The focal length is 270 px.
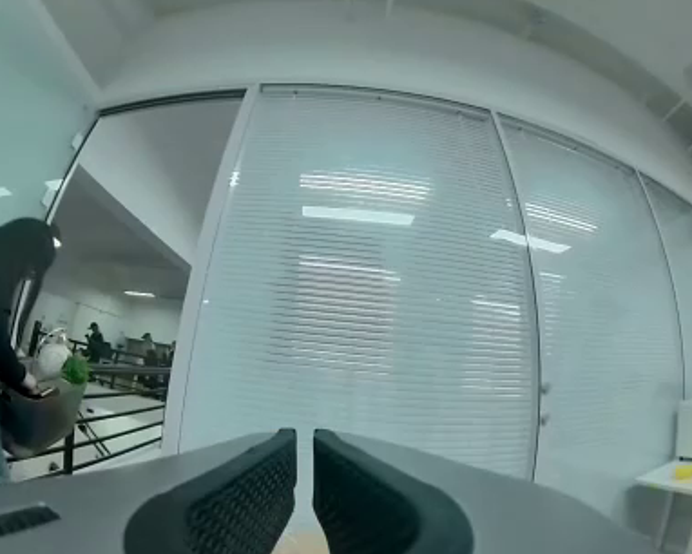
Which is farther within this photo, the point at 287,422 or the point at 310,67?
the point at 310,67

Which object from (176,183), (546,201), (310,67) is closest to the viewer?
(546,201)

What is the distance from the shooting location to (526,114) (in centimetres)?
113.7

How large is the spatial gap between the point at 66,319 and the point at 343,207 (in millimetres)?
5439

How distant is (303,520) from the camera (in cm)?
57.1

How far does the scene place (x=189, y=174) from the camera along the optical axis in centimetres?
201.0

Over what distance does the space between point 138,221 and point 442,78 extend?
2017 millimetres

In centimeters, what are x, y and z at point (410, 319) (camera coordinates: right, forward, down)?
(18.6, 78.1, 12.0)

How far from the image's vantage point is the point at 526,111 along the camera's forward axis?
3.779 ft

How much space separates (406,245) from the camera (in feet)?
2.821

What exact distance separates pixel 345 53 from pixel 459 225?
102.2 cm

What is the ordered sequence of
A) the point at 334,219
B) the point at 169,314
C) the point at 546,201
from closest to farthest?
the point at 334,219 < the point at 546,201 < the point at 169,314

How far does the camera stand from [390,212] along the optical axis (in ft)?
2.938

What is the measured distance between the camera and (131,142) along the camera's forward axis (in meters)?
1.360

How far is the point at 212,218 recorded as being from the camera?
0.817 metres

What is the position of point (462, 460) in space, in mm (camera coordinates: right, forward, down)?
(342, 658, 502)

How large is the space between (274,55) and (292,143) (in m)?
0.628

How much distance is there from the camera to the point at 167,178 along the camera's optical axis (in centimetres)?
184.9

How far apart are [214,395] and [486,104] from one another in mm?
1581

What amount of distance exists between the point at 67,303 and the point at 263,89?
5.168 m

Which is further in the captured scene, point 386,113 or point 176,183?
point 176,183

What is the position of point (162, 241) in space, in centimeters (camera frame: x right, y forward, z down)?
(-143.3, 185.4, -30.1)

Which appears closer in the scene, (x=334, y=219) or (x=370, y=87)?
(x=334, y=219)
